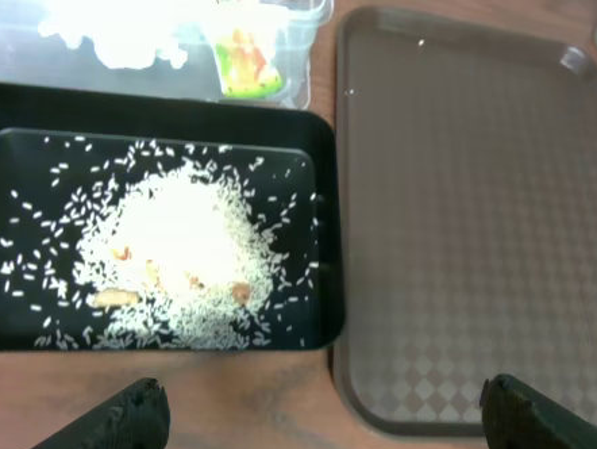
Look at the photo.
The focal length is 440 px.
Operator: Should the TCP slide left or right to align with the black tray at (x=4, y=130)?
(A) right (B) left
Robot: (B) left
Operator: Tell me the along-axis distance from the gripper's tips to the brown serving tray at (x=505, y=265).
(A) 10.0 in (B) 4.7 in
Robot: (A) 10.0 in
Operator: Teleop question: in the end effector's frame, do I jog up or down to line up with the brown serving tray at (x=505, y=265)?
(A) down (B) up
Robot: (A) down
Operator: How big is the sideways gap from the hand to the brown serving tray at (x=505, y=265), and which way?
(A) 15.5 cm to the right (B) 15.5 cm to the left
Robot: (A) 15.5 cm to the right
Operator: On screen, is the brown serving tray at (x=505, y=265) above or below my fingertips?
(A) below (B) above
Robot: (B) above
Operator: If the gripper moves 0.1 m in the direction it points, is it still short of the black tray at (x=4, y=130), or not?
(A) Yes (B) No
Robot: (A) Yes
